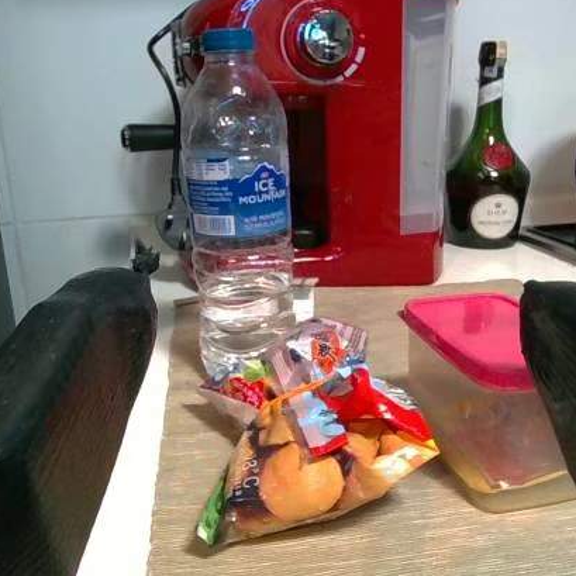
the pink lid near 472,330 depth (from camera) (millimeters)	267
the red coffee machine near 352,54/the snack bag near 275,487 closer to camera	snack bag
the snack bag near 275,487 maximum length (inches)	3.7
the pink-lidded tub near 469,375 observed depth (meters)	0.237
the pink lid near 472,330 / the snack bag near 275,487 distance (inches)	4.5
